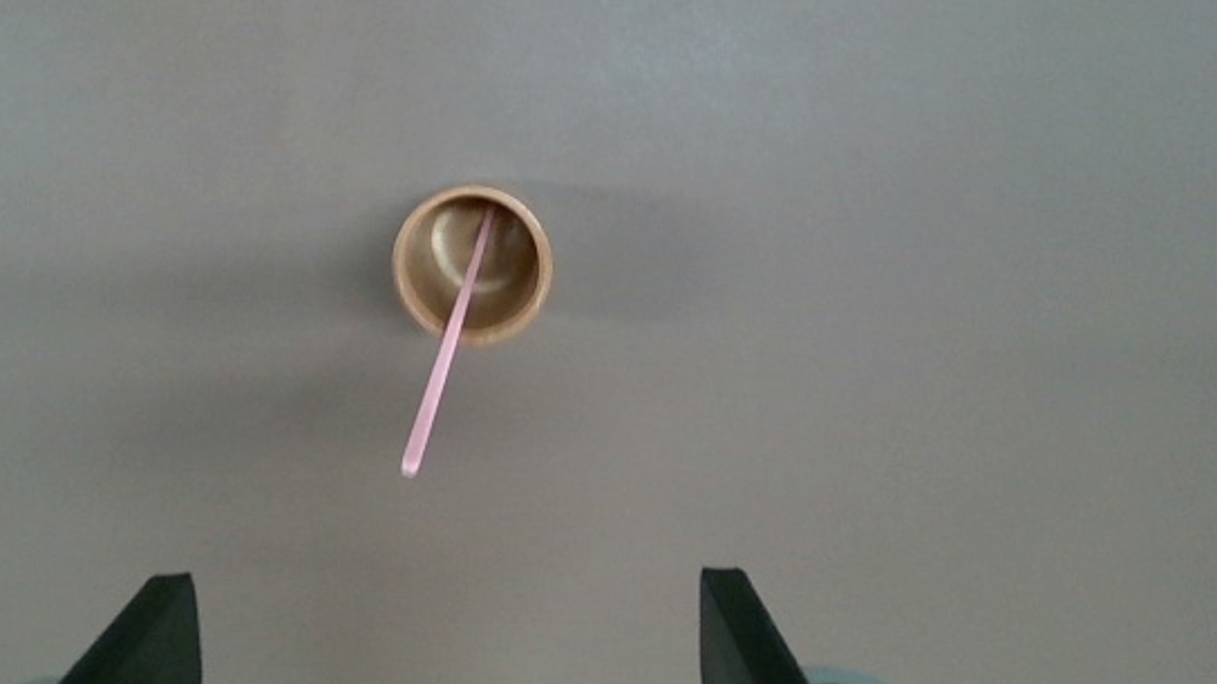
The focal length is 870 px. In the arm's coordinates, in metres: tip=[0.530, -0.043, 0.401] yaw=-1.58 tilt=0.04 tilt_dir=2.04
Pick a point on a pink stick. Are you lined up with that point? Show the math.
Pink stick: at (464, 300)
Spot straight below the gripper: (502, 291)
Gap right in the picture ≈ -0.018 m
Gap up in the picture ≈ 0.006 m
Picture right, in the arm's axes = (cos(yaw), sin(yaw)) = (cos(-1.58), sin(-1.58)) = (-0.009, -1.000)
Picture up, in the arm's axes = (-sin(yaw), cos(yaw)) = (1.000, -0.009)
Move = gap right × picture right + gap up × picture up = -0.018 × (-0.009, -1.000) + 0.006 × (1.000, -0.009) = (0.006, 0.018) m
New position = tip + move = (0.530, -0.043) + (0.006, 0.018) = (0.536, -0.025) m
Distance to move = √(0.006² + 0.018²) = 0.019 m
Lined up (within 0.02 m)? 0.019 < 0.02, so yes
